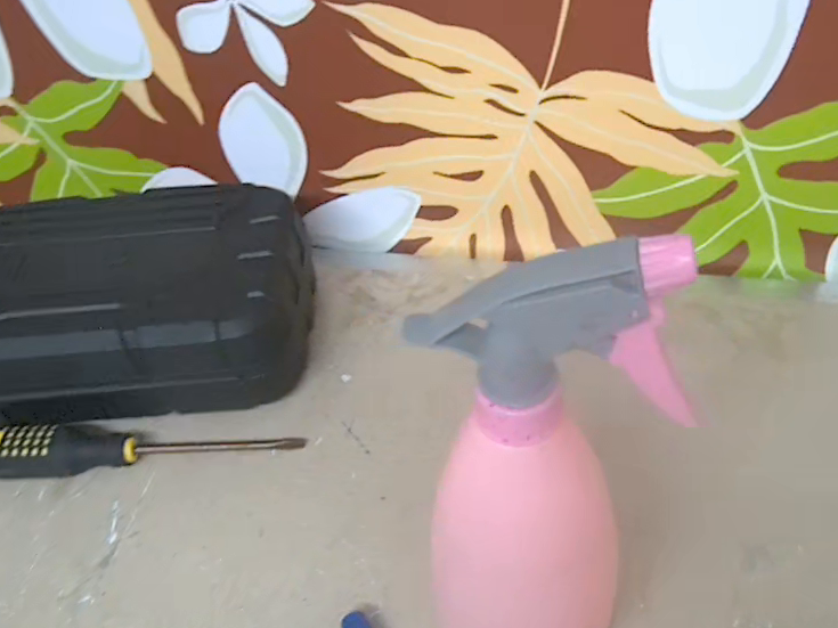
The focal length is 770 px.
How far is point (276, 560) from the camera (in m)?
0.402
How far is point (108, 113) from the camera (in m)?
0.547
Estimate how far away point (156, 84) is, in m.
0.522
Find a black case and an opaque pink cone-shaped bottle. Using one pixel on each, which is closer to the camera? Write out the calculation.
Black case: pixel (128, 307), depth ≈ 43.1 cm
Opaque pink cone-shaped bottle: pixel (522, 539), depth ≈ 28.1 cm
Depths: 28.1 < 43.1
Answer: opaque pink cone-shaped bottle
